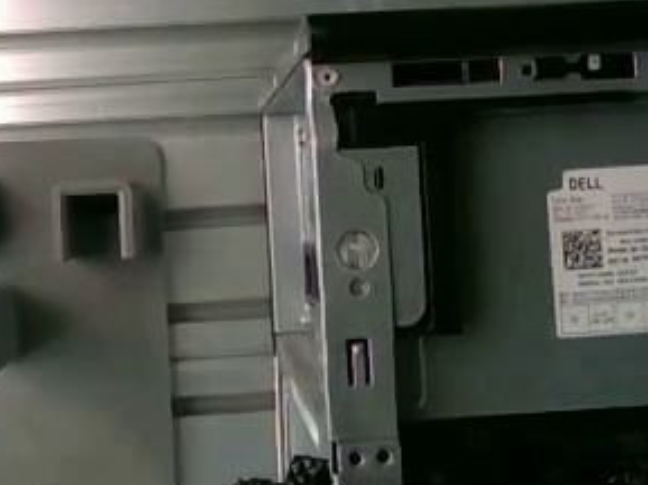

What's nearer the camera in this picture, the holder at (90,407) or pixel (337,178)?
pixel (337,178)

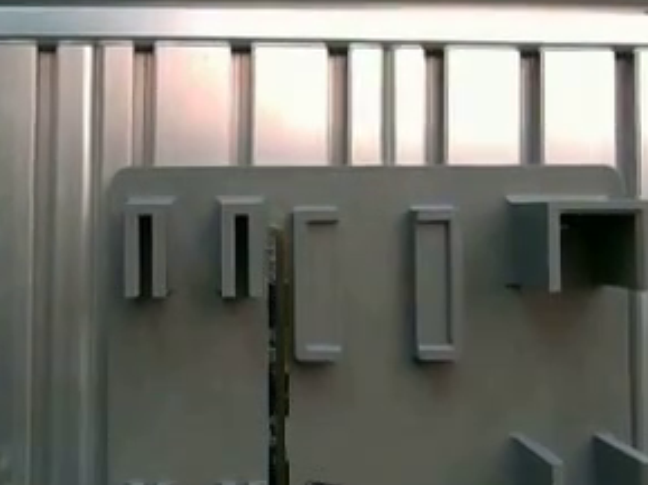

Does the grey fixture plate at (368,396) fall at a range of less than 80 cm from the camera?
yes

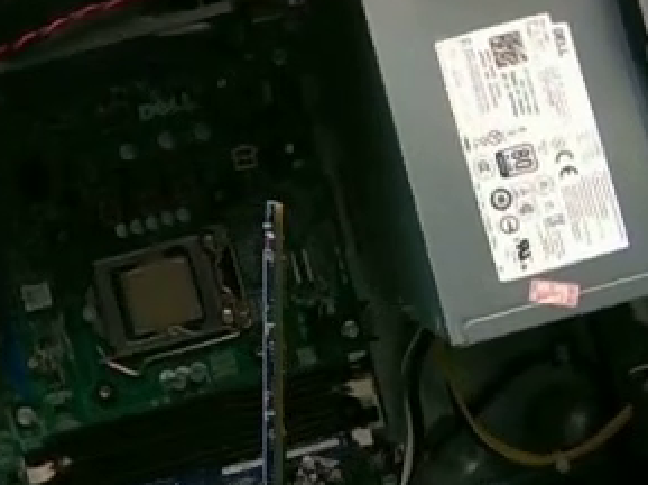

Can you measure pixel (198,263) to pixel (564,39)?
19.7 cm

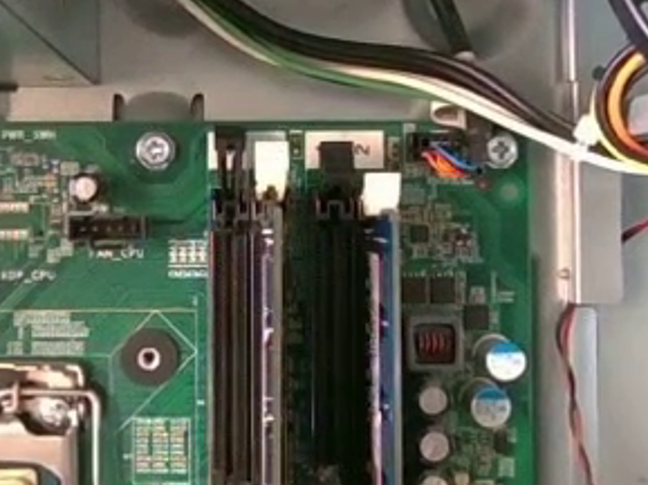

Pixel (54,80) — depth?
17.5 cm

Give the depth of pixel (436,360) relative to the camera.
18.5 cm

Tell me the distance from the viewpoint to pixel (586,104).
19.8 cm

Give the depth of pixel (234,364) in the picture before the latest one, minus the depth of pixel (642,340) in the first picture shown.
18.0 cm

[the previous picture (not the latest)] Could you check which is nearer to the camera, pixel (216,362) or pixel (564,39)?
pixel (564,39)

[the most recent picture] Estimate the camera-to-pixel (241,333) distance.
17.0 cm

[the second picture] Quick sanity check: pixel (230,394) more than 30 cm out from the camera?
yes

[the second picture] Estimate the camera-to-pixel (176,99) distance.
35.5 cm

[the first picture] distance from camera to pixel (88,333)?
36.9 cm

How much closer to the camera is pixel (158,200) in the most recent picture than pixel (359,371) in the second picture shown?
17.8 cm

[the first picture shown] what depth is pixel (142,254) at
37.0 cm

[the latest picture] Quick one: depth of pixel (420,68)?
18.5 cm

